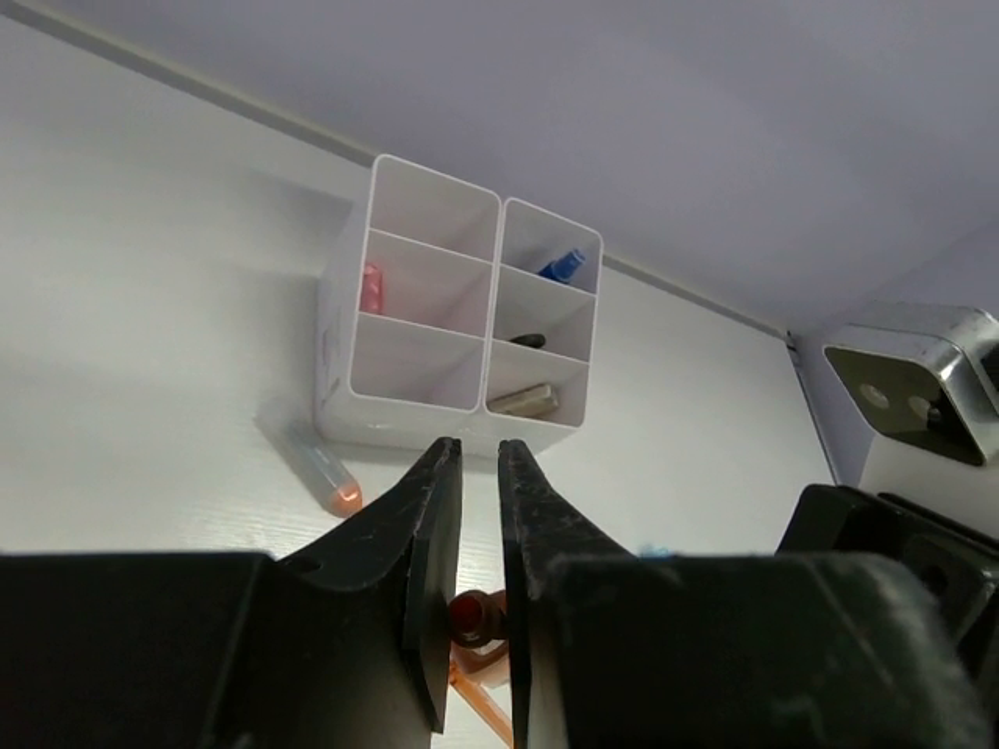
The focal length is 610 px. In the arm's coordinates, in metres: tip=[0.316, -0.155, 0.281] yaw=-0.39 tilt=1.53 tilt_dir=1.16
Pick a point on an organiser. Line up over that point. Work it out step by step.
Organiser: pixel (411, 373)
Spot straight below the gripper: (240, 659)
Error right in the picture ≈ 0.066 m
Error up in the picture ≈ 0.196 m
Picture right, in the arm's axes = (cos(yaw), sin(yaw)) = (cos(-0.39), sin(-0.39)) = (0.925, -0.380)
Picture up, in the arm's axes = (-sin(yaw), cos(yaw)) = (0.380, 0.925)
Move = error right * picture right + error up * picture up = 0.066 * (0.925, -0.380) + 0.196 * (0.380, 0.925) = (0.136, 0.156) m
Goal = tip + move = (0.316, -0.155) + (0.136, 0.156) = (0.452, 0.001) m
Distance to move = sqrt(0.136^2 + 0.156^2) = 0.207 m
Lined up before the move (within 0.02 m)? 0.207 >= 0.02, so no
